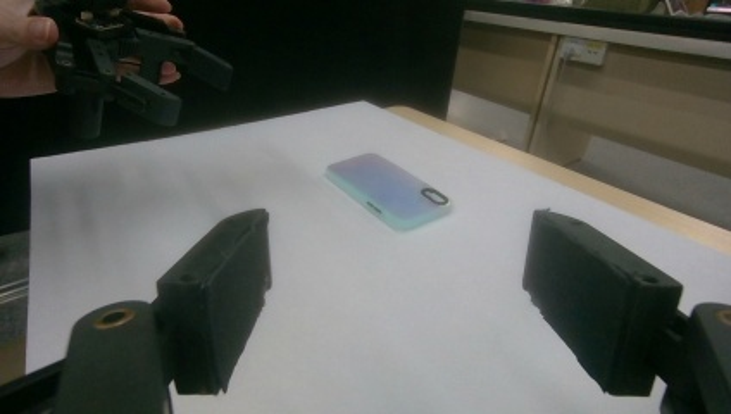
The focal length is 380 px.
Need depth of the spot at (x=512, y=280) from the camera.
around 29 cm
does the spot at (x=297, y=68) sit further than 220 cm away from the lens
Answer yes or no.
no
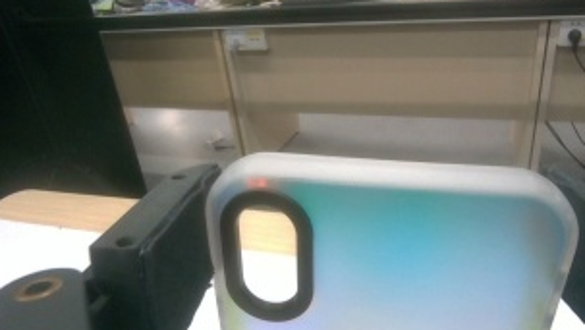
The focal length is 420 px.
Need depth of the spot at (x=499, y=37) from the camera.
around 135 cm
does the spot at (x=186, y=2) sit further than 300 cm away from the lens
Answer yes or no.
no
